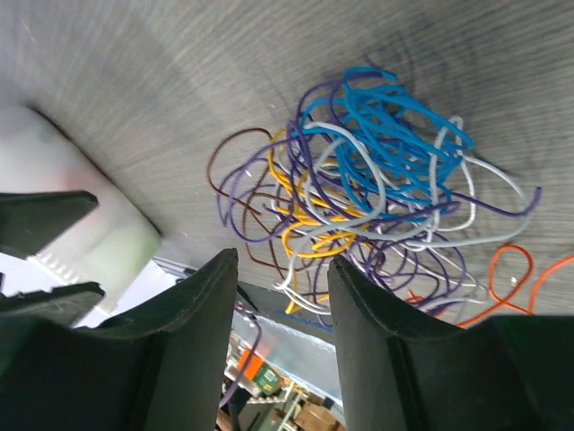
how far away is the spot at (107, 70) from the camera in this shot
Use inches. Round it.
11
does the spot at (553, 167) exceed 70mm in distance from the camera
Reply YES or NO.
YES
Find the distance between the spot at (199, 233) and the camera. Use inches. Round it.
18
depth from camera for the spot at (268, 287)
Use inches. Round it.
19
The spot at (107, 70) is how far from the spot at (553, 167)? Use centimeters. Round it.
30
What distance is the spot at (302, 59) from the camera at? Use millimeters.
162
